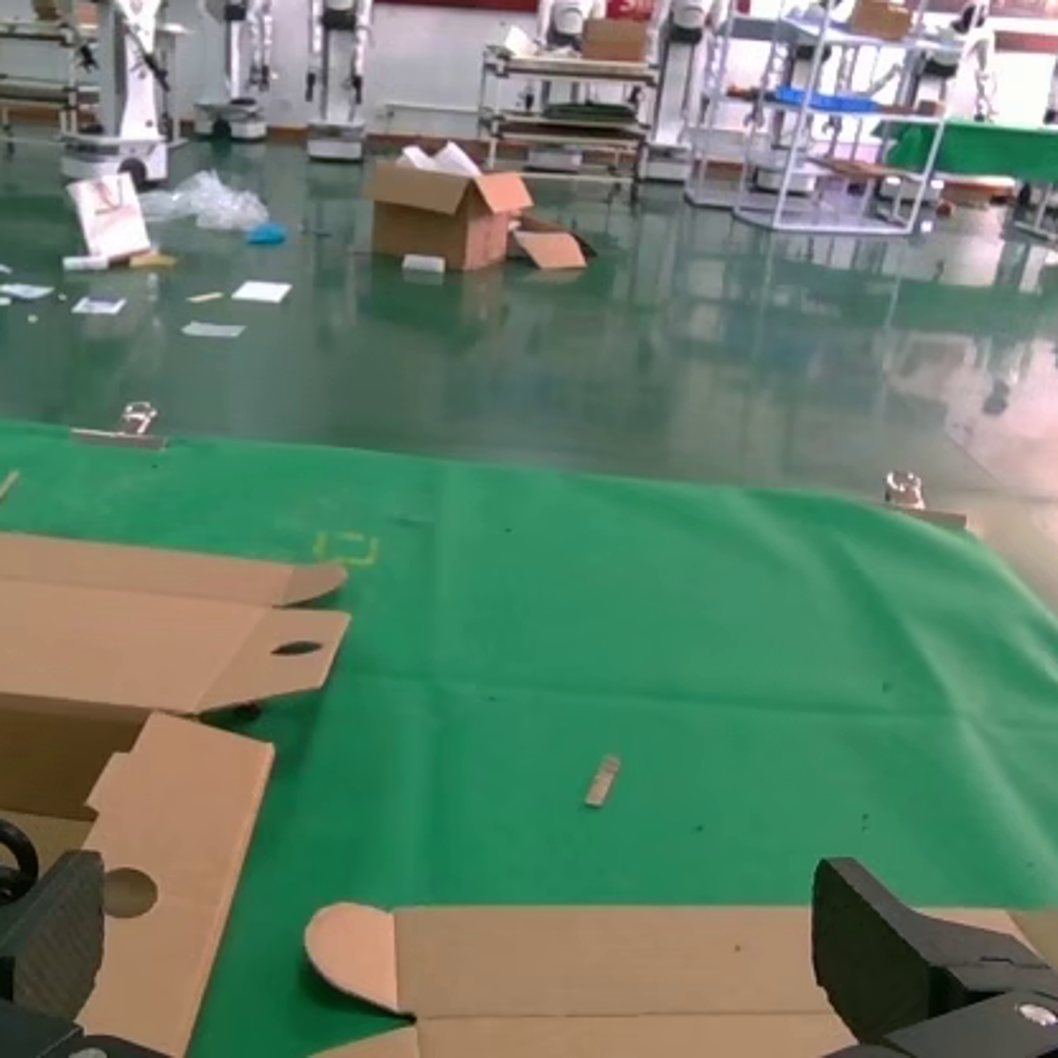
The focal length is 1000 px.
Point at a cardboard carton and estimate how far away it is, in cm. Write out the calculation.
Location: (448, 217)
Edge pixels: (375, 211), (507, 223)
Apparent size = sqrt((507 - 375)^2 + (223 - 211)^2) = 133 px
Real size ≈ 56.7 cm
Distance from the camera = focal length * real size / apparent size = 1000 * 56.7 / 133 = 426.3 cm
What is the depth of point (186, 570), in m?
0.590
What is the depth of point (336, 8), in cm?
605.6
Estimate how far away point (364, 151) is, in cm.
642.7
